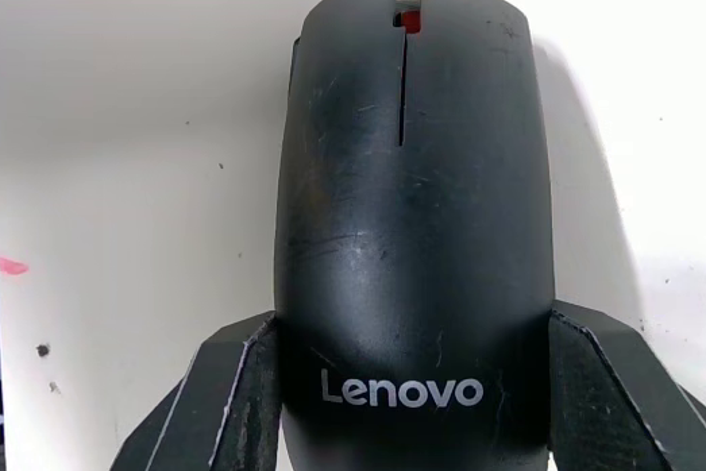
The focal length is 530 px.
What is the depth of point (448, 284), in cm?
8.3
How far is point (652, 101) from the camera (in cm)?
13.6
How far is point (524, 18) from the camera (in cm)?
11.0
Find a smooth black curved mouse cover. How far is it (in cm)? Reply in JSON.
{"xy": [413, 251], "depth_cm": 8.5}
